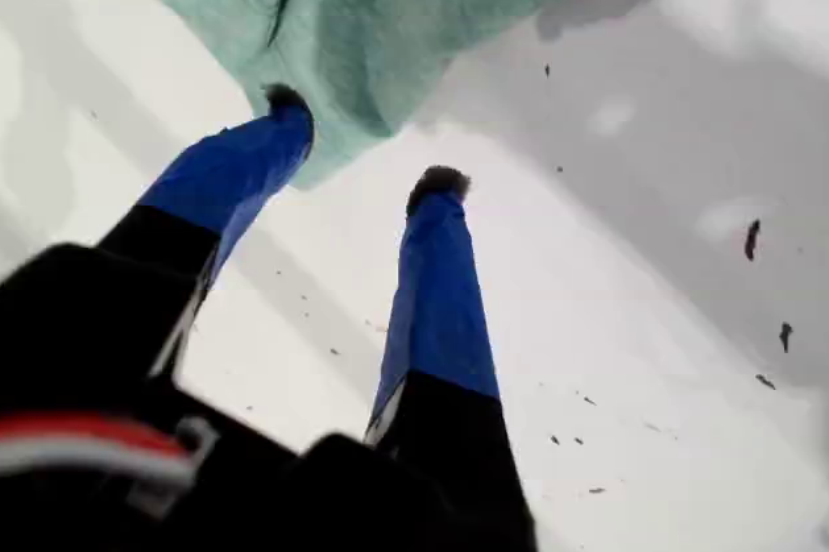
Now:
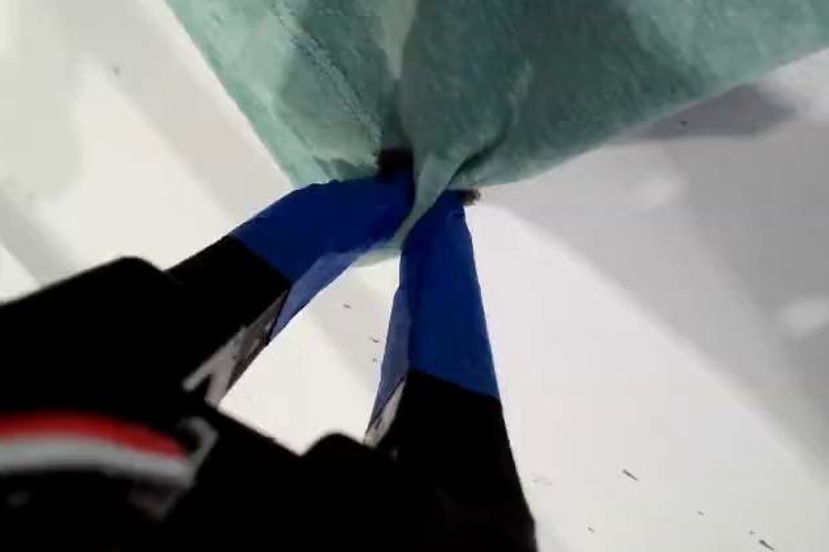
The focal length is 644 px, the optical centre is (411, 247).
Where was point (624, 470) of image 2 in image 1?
hidden
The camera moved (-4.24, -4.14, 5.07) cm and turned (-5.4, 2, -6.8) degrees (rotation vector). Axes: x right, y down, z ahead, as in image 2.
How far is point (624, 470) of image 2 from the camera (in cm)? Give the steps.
Match in image 1: hidden, so can't triangulate
Depth ≈ 18.2 cm
